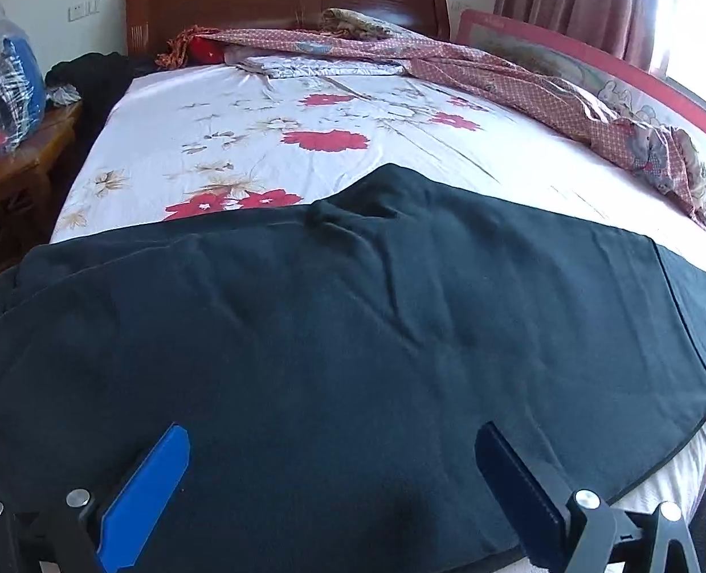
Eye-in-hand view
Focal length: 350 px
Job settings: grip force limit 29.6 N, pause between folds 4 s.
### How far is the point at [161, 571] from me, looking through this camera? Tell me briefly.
Close to 7.7 centimetres.

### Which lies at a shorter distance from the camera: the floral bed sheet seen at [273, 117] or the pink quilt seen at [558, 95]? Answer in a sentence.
That's the floral bed sheet.

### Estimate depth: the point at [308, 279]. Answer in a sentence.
The depth is 18.0 centimetres.

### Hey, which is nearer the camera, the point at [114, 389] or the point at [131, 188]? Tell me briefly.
Should be the point at [114, 389].

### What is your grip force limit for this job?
29.6 N

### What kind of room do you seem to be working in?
It looks like a bedroom.

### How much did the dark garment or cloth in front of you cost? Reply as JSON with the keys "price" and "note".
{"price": null, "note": "The price can't be told from the photo."}

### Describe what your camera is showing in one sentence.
A large piece of dark fabric is spread across a bed with a white, red-flowered sheet, with a bunched pinkish checked cover further back and two gripper fingers at the bottom of the view.

